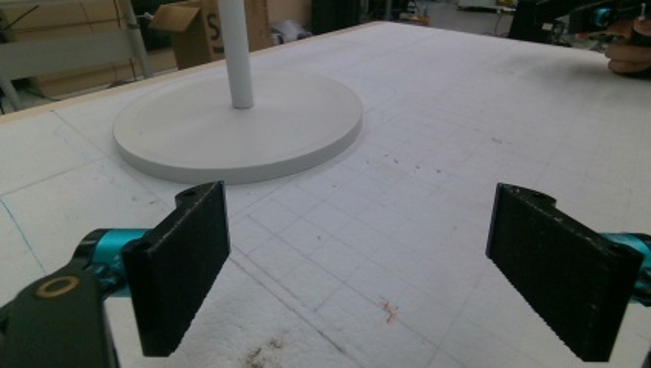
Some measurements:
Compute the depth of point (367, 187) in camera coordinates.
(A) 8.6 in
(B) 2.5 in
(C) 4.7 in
A
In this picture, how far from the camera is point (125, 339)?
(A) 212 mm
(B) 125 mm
B
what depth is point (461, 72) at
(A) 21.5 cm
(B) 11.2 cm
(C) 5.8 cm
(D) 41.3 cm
D
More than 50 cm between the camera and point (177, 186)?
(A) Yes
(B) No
B
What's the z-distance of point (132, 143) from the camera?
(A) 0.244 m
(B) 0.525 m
A
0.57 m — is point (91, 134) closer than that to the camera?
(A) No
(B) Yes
B
